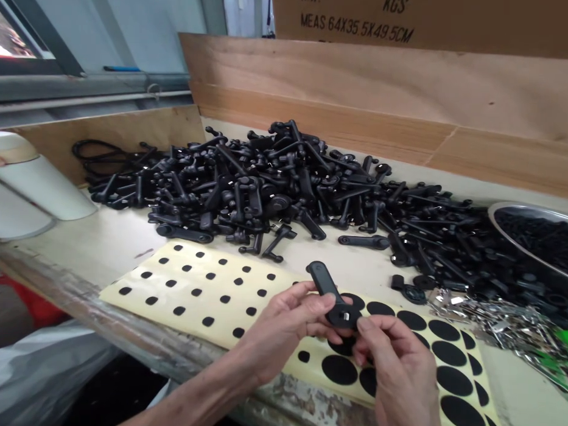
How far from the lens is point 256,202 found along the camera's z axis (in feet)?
1.102

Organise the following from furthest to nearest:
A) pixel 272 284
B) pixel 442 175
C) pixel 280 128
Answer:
pixel 442 175, pixel 280 128, pixel 272 284

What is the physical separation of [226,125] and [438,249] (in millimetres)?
720

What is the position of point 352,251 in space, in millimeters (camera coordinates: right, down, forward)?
(133, 98, 361)

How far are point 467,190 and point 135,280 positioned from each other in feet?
2.350

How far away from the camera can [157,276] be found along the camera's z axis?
0.957ft

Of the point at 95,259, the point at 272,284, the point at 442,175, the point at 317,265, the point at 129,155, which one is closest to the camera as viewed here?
the point at 317,265

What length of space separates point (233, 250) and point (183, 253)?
3.11 inches

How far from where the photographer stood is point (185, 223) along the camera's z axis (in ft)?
1.217

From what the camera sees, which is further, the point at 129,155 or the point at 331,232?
the point at 129,155

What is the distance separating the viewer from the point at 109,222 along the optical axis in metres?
0.390

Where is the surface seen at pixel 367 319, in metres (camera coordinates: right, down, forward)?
(0.091, 0.152, 0.198)

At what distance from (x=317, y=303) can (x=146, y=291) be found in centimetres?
23.7

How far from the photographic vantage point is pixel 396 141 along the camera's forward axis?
436mm

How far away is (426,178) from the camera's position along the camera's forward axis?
18.18 inches

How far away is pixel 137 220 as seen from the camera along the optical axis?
15.58 inches

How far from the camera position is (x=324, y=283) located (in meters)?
0.234

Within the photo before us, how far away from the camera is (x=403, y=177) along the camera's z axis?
0.482 m

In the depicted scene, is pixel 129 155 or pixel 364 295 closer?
pixel 364 295

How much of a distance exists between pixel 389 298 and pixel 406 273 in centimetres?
7.4

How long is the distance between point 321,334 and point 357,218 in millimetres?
284

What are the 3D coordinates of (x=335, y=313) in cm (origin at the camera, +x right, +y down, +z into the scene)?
(5.7, 14.7, 20.4)

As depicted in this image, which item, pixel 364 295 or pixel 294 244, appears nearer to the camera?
pixel 364 295
